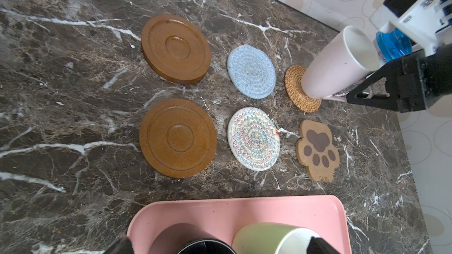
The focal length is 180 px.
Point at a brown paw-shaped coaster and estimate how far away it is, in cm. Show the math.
Position in the image: (317, 151)
Opposite edges: (316, 181), (320, 122)
Size in pixels = sqrt((320 - 316)**2 + (181 - 122)**2) = 59 px
Physical size ~ 12.3 cm
Distance = focal length * physical size / size in pixels = 180 * 12.3 / 59 = 37.5 cm
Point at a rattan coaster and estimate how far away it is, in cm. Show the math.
Position in the image: (306, 103)
Opposite edges: (289, 67), (312, 112)
Size in pixels = sqrt((312 - 289)**2 + (112 - 67)**2) = 51 px
Physical size ~ 10.6 cm
Distance = focal length * physical size / size in pixels = 180 * 10.6 / 51 = 37.4 cm
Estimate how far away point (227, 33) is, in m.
0.342
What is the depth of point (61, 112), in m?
0.210
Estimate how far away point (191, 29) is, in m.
0.298
